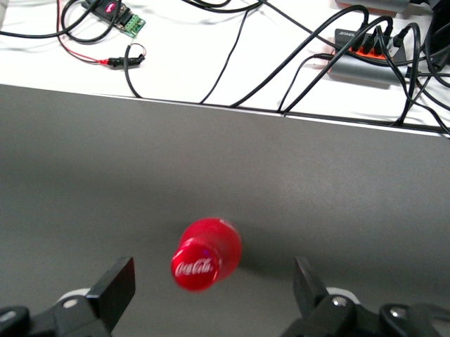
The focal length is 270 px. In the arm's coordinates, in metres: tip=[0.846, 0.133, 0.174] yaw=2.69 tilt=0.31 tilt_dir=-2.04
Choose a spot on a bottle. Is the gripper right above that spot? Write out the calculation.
Bottle: at (207, 255)
Going straight down, the gripper lands at: (214, 254)
Error right in the picture ≈ -0.004 m
Error up in the picture ≈ 0.000 m
Picture right, in the arm's axes = (cos(yaw), sin(yaw)) = (cos(2.69), sin(2.69)) = (-0.900, 0.436)
Picture up, in the arm's axes = (-sin(yaw), cos(yaw)) = (-0.436, -0.900)
Move = error right × picture right + error up × picture up = -0.004 × (-0.900, 0.436) + 0.000 × (-0.436, -0.900) = (0.004, -0.002) m
Goal = tip + move = (0.846, 0.133) + (0.004, -0.002) = (0.850, 0.131) m
Distance to move = √(0.004² + (-0.002)²) = 0.004 m
Lined up (within 0.02 m)? 0.004 < 0.02, so yes
